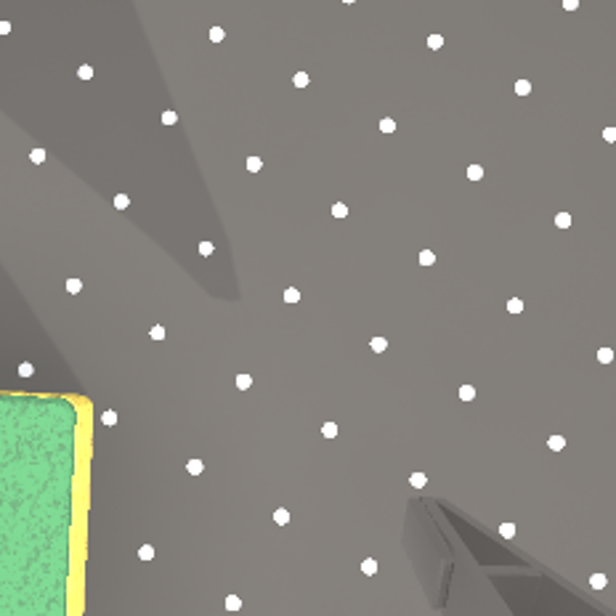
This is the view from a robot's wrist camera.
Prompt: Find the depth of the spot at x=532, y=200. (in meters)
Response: 0.173 m.

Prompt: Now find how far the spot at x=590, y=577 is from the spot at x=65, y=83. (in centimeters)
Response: 15.0 cm.

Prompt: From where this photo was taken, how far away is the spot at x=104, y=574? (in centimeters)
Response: 15.0 cm.

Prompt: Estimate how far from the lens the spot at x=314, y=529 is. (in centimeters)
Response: 15.8 cm.

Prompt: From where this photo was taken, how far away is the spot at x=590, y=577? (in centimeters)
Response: 16.7 cm.

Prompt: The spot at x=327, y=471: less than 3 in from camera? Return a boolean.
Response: False

